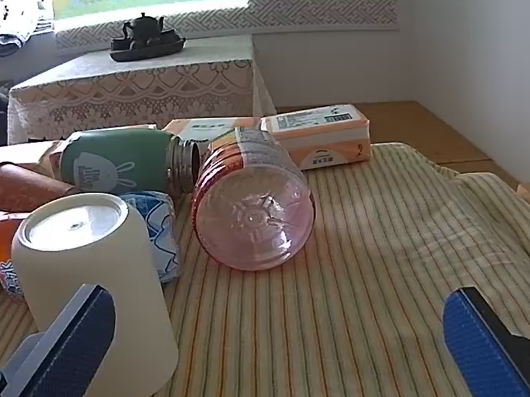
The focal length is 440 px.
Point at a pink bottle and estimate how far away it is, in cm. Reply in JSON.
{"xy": [254, 208], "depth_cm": 28.4}
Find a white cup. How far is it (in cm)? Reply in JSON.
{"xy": [104, 255], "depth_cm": 17.5}
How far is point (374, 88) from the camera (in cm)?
187.9
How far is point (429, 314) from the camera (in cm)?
24.7
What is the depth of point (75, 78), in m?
1.10
